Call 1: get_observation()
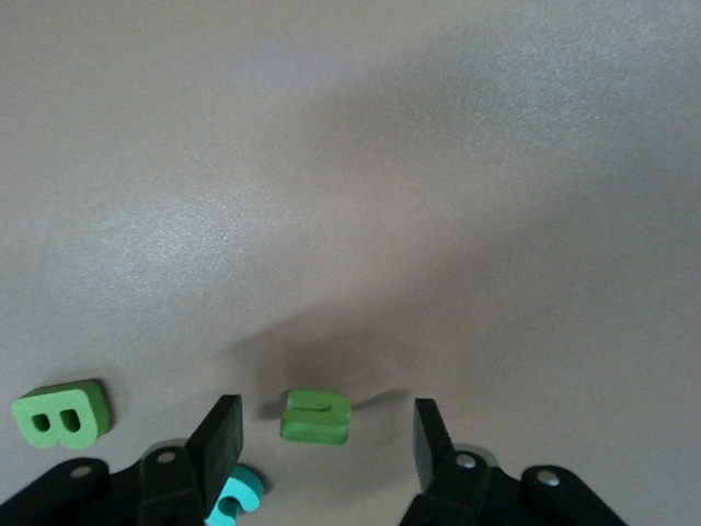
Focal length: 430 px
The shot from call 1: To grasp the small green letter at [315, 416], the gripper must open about 2.5 cm.
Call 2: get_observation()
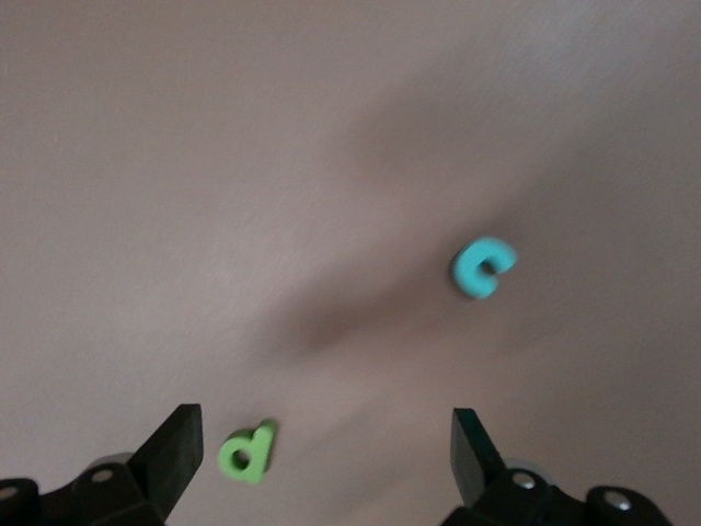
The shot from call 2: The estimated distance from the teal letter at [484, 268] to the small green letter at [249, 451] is 14.8 cm.
